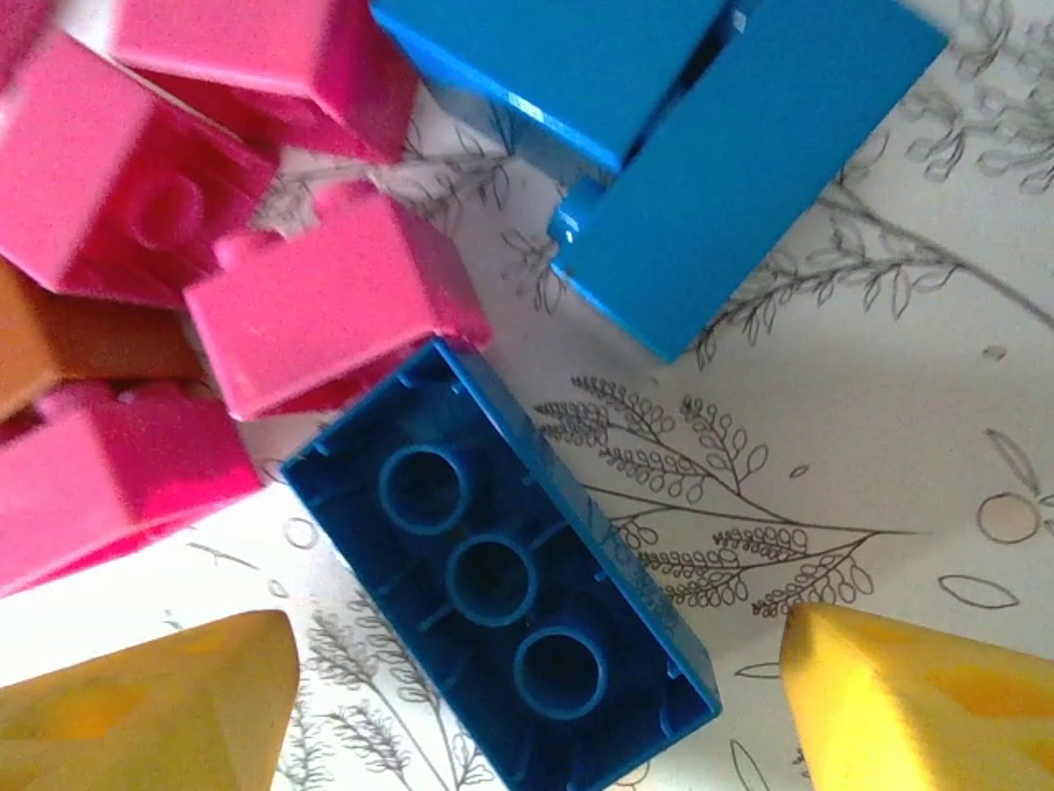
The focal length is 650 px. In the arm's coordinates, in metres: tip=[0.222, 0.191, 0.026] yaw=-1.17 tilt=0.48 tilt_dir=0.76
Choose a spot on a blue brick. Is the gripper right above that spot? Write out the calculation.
Blue brick: at (572, 671)
Going straight down, the gripper lands at: (540, 640)
Gap right in the picture ≈ 0.004 m
Gap up in the picture ≈ -0.006 m
Picture right, in the arm's axes = (cos(yaw), sin(yaw)) = (cos(-1.17), sin(-1.17)) = (0.390, -0.921)
Picture up, in the arm's axes = (-sin(yaw), cos(yaw)) = (0.921, 0.390)
Move = gap right × picture right + gap up × picture up = 0.004 × (0.390, -0.921) + (-0.006) × (0.921, 0.390) = (-0.004, -0.006) m
Target = tip + move = (0.222, 0.191) + (-0.004, -0.006) = (0.218, 0.185) m
Distance to move = √((-0.004)² + (-0.006)²) = 0.007 m
Lined up (within 0.02 m)? 0.007 < 0.02, so yes
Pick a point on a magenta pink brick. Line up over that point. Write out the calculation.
Magenta pink brick: at (290, 73)
Going straight down, the gripper lands at: (540, 640)
Gap right in the picture ≈ -0.029 m
Gap up in the picture ≈ 0.078 m
Picture right, in the arm's axes = (cos(yaw), sin(yaw)) = (cos(-1.17), sin(-1.17)) = (0.390, -0.921)
Picture up, in the arm's axes = (-sin(yaw), cos(yaw)) = (0.921, 0.390)
Move = gap right × picture right + gap up × picture up = -0.029 × (0.390, -0.921) + 0.078 × (0.921, 0.390) = (0.061, 0.057) m
Target = tip + move = (0.222, 0.191) + (0.061, 0.057) = (0.283, 0.248) m
Distance to move = √(0.061² + 0.057²) = 0.083 m
Already lined up (within 0.02 m)? 0.083 ≥ 0.02, so no
